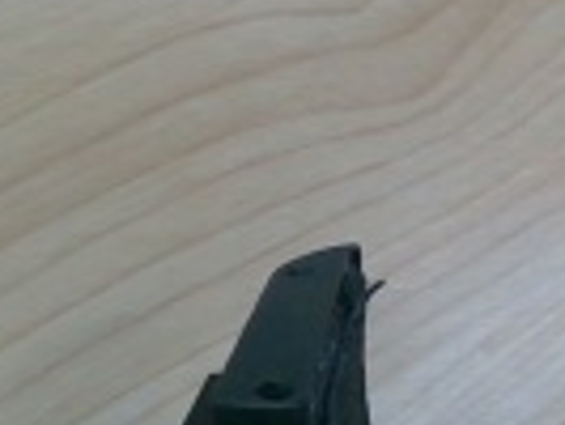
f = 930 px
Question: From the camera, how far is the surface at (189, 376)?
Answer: 5.9 inches.

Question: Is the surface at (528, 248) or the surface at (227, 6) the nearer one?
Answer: The surface at (528, 248).

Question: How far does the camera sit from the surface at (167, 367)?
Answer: 5.9 inches.

